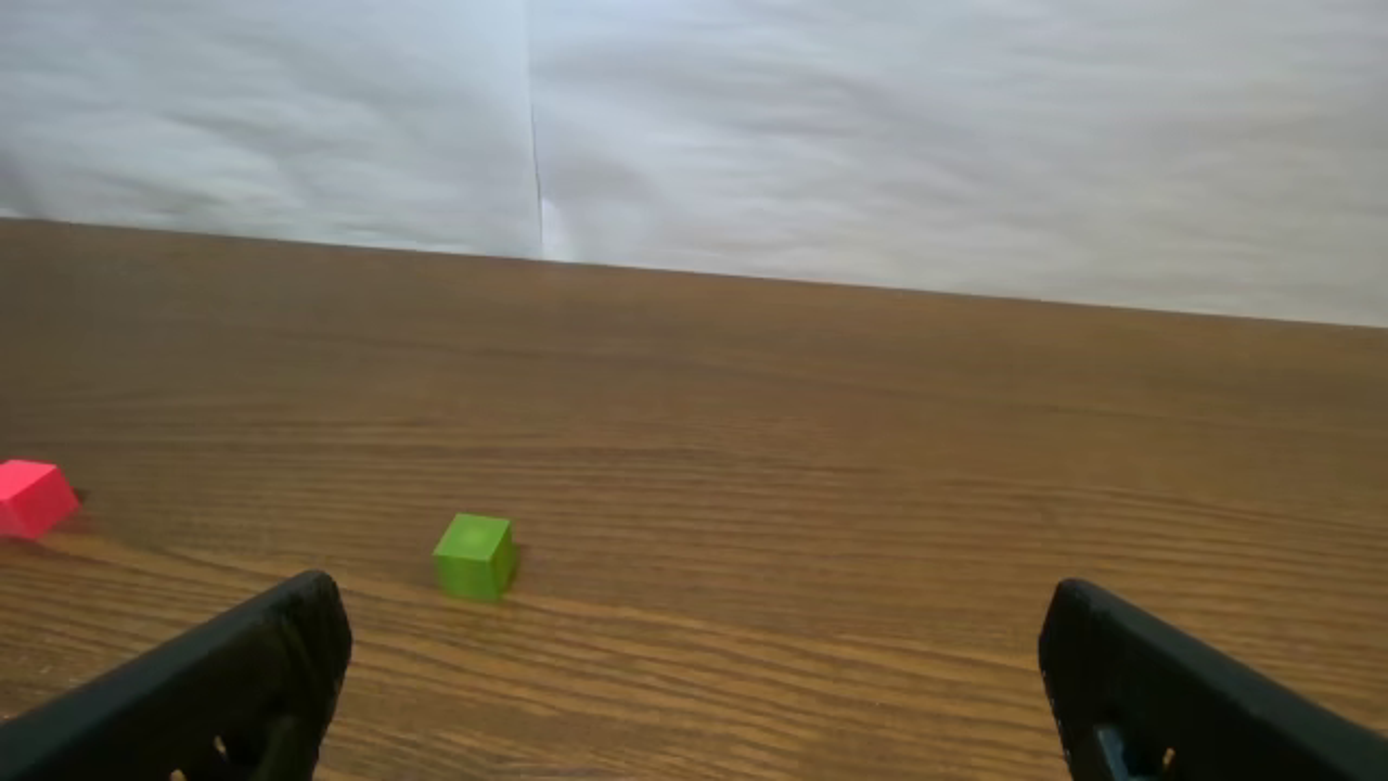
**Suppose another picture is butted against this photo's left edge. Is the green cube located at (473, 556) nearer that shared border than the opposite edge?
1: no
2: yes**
2

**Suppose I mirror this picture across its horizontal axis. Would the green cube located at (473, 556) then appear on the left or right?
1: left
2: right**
1

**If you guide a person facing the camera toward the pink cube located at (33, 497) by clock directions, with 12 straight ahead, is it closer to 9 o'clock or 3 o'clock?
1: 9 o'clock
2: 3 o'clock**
2

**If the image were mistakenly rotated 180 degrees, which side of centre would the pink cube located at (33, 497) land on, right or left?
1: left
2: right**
2

